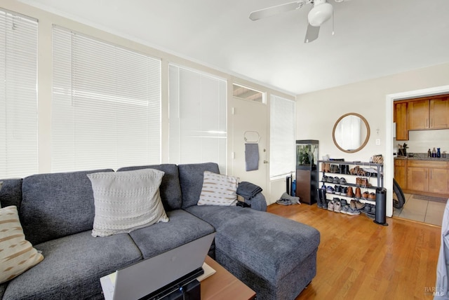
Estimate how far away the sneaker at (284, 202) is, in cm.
387.9
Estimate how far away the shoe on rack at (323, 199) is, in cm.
368.0
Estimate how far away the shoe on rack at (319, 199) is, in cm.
370.5
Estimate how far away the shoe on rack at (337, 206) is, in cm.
346.1
